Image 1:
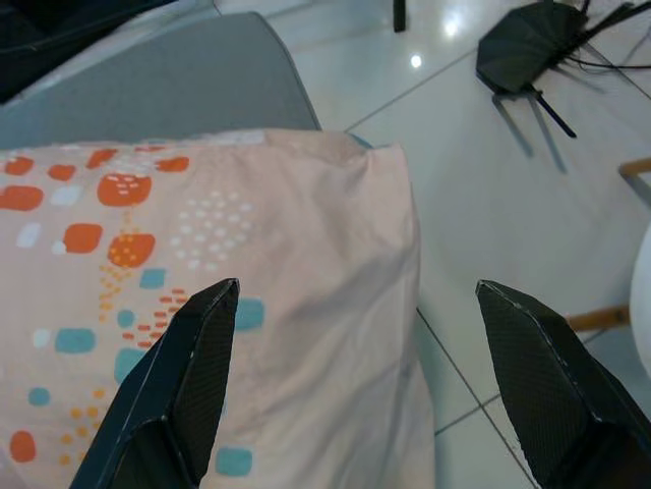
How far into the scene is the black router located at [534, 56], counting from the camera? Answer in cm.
About 79.3 centimetres.
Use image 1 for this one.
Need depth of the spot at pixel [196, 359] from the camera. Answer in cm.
About 7.9 centimetres.
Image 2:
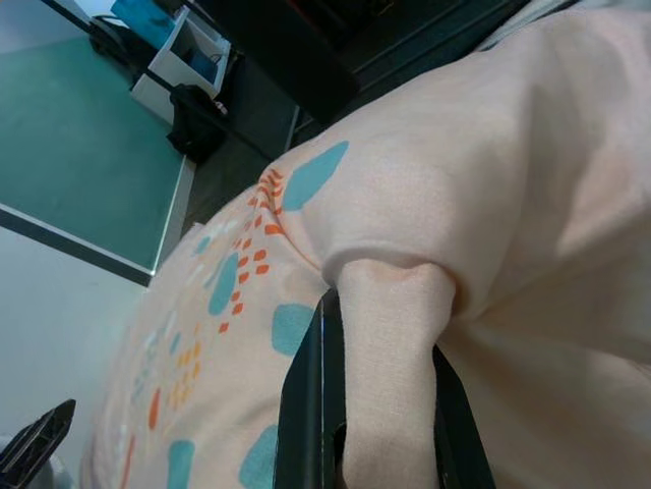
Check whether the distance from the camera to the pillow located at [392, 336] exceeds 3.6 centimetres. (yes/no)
Yes.
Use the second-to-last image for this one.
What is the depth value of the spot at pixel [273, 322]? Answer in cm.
About 22.3 centimetres.
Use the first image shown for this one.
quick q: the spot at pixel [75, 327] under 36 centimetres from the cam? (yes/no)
Yes.
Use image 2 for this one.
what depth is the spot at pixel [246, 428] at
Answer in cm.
About 11.3 centimetres.
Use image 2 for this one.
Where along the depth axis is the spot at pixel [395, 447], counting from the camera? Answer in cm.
About 6.0 centimetres.
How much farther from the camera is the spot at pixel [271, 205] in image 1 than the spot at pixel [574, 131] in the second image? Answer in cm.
13.9 centimetres.
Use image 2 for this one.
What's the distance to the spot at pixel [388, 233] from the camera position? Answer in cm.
About 7.8 centimetres.
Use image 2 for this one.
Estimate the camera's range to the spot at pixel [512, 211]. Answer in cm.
About 9.3 centimetres.
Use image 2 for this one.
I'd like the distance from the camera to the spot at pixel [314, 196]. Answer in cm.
About 12.7 centimetres.
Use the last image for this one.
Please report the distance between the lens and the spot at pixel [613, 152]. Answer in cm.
About 10.8 centimetres.
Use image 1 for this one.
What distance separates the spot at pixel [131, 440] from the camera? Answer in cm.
About 6.5 centimetres.
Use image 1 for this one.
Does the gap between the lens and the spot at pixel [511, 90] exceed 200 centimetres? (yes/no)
No.
